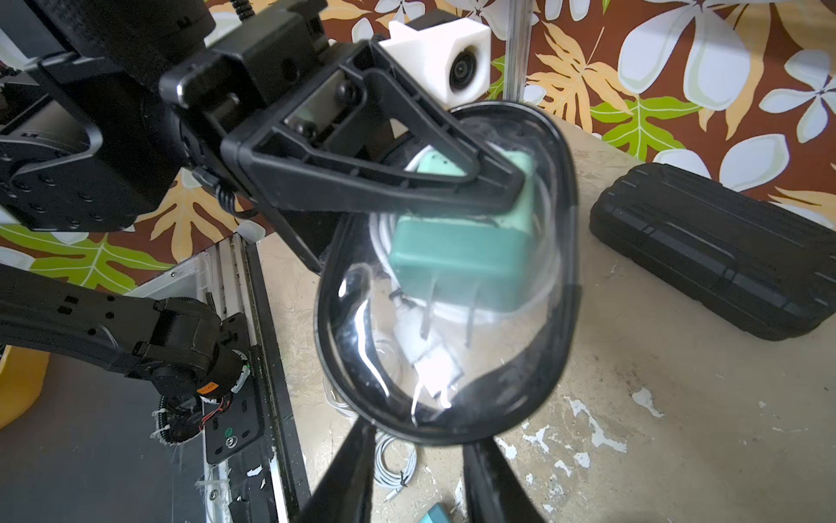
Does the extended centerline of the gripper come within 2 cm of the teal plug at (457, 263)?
no
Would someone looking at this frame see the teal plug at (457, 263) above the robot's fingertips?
yes
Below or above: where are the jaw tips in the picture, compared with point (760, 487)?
above
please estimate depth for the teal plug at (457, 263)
8.1 cm
